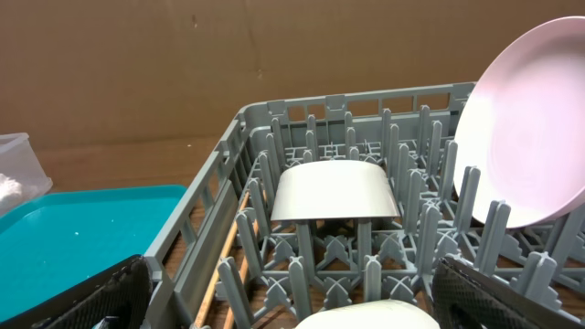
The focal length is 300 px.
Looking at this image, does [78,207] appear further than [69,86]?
No

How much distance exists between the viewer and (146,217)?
0.423 meters

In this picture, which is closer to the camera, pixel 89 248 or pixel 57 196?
pixel 89 248

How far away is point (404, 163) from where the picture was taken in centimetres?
34.3

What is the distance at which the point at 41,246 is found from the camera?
400 mm

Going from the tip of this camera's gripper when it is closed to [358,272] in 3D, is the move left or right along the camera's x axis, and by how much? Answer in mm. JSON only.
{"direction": "right", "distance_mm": 64}

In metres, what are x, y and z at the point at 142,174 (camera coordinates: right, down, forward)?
(-0.273, 0.020, 0.546)

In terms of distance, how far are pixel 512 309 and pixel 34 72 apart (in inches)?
33.47

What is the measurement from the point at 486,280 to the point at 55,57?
79.1 cm

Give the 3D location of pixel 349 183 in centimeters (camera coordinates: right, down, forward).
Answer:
(4.7, 1.5, 23.2)

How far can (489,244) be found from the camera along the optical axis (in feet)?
0.781

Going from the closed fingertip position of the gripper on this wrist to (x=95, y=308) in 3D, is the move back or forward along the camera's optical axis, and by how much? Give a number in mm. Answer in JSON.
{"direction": "back", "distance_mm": 25}

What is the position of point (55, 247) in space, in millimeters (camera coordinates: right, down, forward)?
(-315, 112, 395)

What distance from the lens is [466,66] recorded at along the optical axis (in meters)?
0.530

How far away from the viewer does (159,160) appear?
0.586 metres

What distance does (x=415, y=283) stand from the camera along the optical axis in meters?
0.260

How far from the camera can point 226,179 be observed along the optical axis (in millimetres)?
368

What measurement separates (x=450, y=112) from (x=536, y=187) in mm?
210

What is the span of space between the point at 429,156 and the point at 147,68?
54.5cm

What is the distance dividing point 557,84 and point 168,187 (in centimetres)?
48.2

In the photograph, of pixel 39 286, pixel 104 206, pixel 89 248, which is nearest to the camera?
pixel 39 286

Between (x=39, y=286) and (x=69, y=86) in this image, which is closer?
(x=39, y=286)

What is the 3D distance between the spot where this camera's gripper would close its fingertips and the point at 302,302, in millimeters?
143

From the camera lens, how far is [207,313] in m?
0.262

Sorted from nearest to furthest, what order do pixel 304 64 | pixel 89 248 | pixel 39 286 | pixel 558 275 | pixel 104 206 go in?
pixel 558 275, pixel 39 286, pixel 89 248, pixel 104 206, pixel 304 64

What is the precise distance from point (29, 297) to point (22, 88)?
1.789 feet

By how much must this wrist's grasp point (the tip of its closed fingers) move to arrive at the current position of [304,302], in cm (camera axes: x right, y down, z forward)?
(1.1, 6.9, 12.6)
